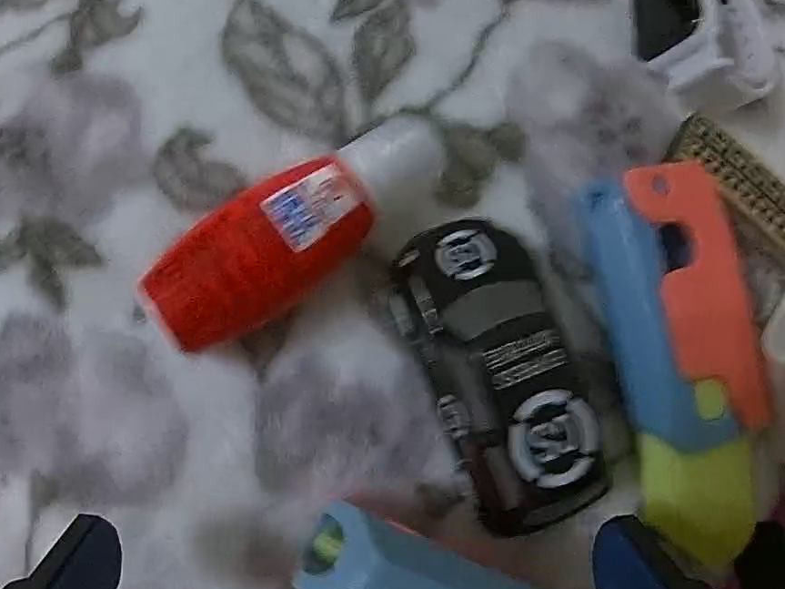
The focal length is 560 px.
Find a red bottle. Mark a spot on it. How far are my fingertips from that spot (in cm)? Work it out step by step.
Where the fingertips would meet: pixel (352, 507), depth ~ 13.1 cm
Red bottle: pixel (252, 258), depth ~ 10.1 cm
Ahead = object depth - fingertip depth = 10.1 - 13.1 = -3.0 cm
Right of the fingertips ~ -1.8 cm
Down from the fingertips ~ -5.4 cm
Distance = sqrt(ahead**2 + right**2 + down**2) = sqrt((-3.0)**2 + (-1.8)**2 + (-5.4)**2) = 6.4 cm
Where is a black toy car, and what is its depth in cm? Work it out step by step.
Pixel: (469, 304)
Edges: (436, 229), (563, 518)
Size in the image = sqrt((563 - 436)**2 + (518 - 229)**2) = 316 px
Real size ~ 6.0 cm
Depth = focal length * real size / size in the image = 560 * 6.0 / 316 = 10.6 cm
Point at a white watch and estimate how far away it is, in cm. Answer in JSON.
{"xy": [697, 25], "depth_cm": 9.4}
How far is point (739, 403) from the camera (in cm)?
9.3
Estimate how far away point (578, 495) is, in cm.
9.6
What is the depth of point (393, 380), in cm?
11.3
